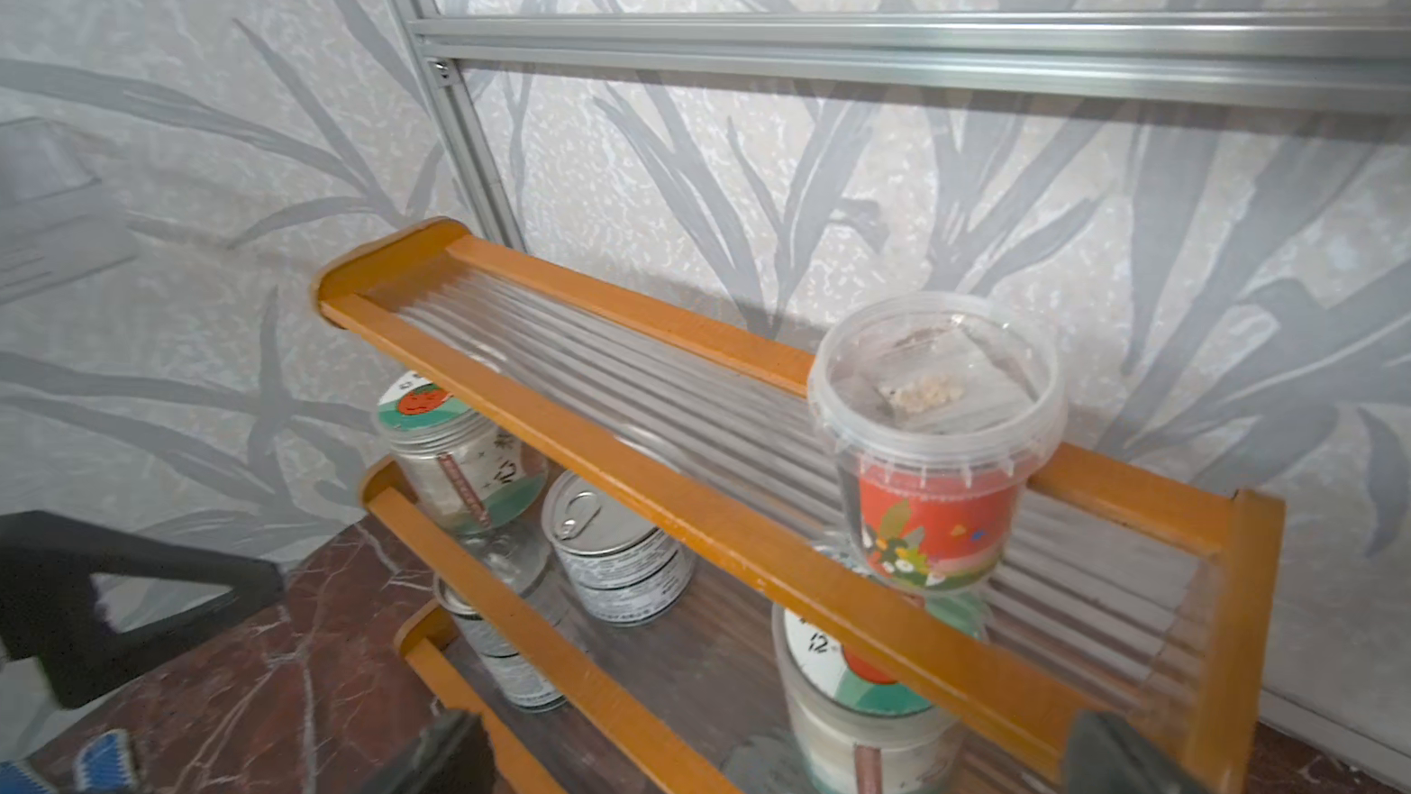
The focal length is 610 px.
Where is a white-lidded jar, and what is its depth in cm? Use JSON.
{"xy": [478, 476], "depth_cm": 39.0}
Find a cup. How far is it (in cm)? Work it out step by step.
Pixel: (934, 389)
Opposite edges: (838, 470), (1066, 402)
Size in pixels = √((1066 − 838)² + (470 − 402)²) = 238 px
Physical size ≈ 6.1 cm
Distance = focal length × physical size ÷ size in pixels = 610 × 6.1 ÷ 238 = 15.6 cm
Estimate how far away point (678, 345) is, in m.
0.314
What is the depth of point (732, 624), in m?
0.342
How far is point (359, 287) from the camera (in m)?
0.401
